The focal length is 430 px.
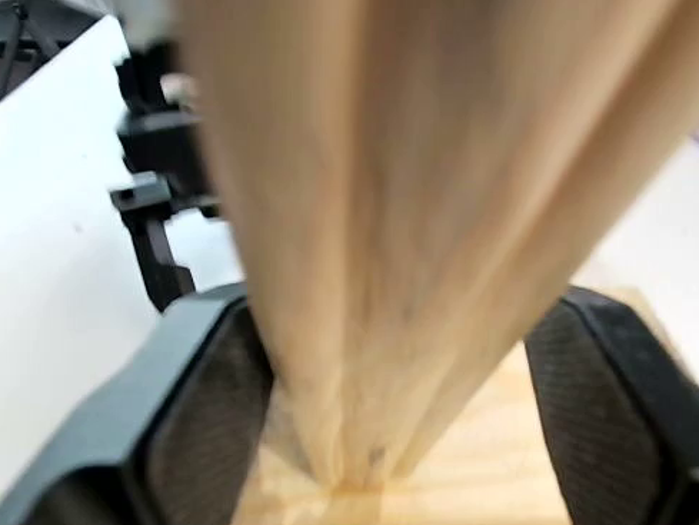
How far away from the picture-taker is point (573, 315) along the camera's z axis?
66mm

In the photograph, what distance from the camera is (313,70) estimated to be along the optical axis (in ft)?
0.169

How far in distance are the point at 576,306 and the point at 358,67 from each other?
48 millimetres

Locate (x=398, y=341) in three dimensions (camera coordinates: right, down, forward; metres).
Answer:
(0.008, 0.013, 0.069)

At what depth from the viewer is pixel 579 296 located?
0.068 m

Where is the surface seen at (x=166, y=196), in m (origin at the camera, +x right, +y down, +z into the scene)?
(-0.077, -0.028, 0.192)

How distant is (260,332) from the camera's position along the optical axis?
7.5 centimetres

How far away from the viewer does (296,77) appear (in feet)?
0.171

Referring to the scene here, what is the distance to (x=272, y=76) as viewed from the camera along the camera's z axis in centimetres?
5.3

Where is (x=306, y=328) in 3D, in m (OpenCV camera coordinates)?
(-0.007, 0.010, 0.070)

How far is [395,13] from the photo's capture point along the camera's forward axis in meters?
0.047

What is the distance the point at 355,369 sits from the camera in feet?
0.250

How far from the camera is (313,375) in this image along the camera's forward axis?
0.079 metres
